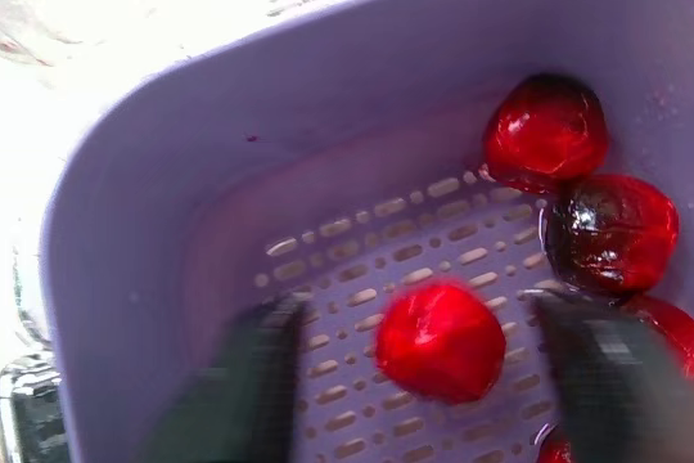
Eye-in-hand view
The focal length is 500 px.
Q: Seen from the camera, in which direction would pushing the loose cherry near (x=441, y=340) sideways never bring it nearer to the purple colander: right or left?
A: right
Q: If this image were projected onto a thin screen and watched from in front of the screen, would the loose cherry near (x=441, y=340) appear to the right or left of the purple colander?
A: right
